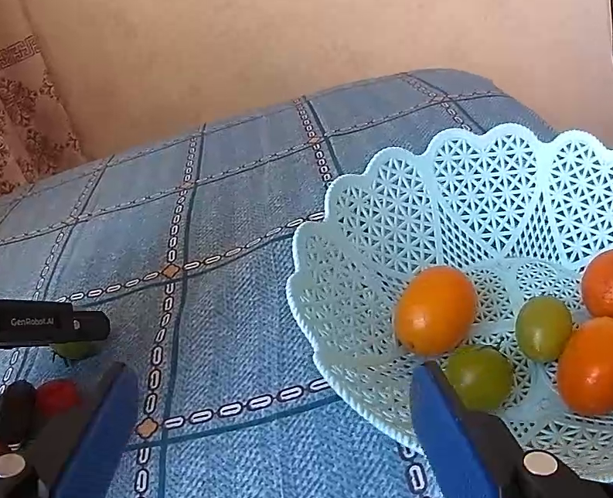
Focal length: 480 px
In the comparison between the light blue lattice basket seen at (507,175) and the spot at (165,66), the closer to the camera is the light blue lattice basket seen at (507,175).
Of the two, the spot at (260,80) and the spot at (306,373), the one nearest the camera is the spot at (306,373).
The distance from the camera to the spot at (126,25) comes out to nine hundred ninety-five millimetres.
